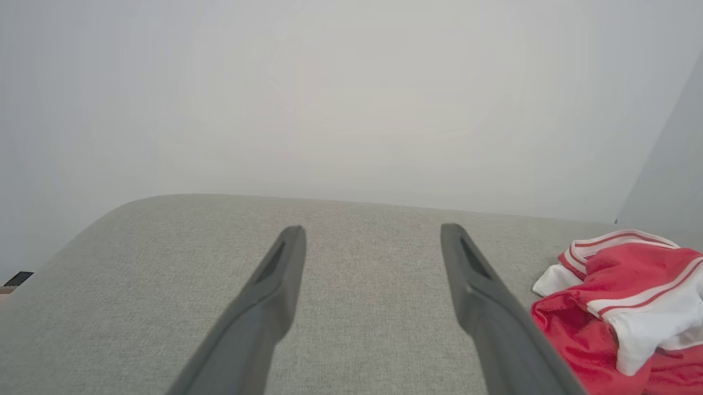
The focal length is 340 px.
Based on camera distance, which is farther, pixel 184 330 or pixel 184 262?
pixel 184 262

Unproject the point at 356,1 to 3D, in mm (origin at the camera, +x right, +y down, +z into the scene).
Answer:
(8, -312, 539)

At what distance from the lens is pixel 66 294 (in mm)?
318

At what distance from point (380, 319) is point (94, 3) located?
0.633m

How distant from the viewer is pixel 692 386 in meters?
0.217

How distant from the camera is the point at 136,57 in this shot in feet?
1.885

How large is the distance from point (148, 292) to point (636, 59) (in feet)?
2.753

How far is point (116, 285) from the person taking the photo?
0.325 meters

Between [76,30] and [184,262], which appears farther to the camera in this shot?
[76,30]

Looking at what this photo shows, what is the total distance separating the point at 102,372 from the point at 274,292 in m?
0.253

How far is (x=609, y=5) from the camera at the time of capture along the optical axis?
54.3 centimetres

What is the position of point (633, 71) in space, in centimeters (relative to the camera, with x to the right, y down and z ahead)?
(53.5, -24.1, 59.4)

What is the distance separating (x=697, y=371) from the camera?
0.731 feet

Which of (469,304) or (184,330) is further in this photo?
(184,330)

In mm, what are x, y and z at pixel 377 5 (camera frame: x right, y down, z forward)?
(42, -307, 542)

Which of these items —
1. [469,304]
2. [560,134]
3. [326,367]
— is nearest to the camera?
[469,304]

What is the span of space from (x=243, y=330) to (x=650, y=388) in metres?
0.307

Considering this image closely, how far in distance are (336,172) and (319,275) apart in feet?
1.150

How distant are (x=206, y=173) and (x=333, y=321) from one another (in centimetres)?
48.3

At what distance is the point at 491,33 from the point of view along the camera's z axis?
563mm

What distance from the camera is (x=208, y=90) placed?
1.959 ft

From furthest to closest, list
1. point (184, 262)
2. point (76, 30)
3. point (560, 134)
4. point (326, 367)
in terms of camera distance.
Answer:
point (560, 134)
point (76, 30)
point (184, 262)
point (326, 367)

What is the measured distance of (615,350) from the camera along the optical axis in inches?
8.60
